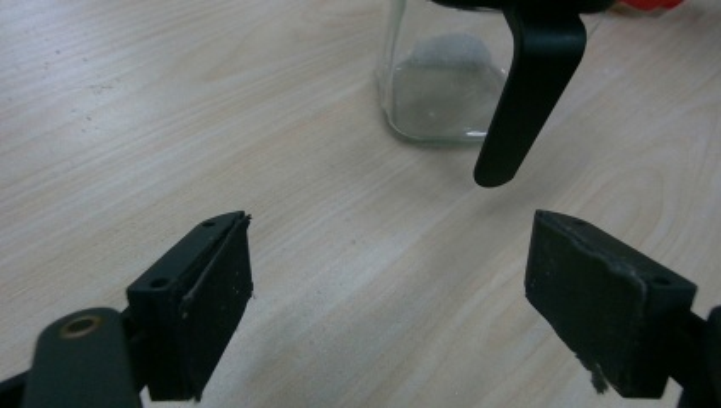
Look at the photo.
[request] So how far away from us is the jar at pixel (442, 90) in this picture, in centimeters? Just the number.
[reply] 19.2
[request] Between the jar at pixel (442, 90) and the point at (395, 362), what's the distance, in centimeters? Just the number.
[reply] 13.6
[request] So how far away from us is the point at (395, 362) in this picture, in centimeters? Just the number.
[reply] 11.7
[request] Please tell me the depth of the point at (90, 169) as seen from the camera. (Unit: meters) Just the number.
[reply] 0.145
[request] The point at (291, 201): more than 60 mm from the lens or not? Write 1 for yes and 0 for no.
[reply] 1
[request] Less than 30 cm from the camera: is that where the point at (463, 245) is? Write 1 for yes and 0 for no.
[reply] 1
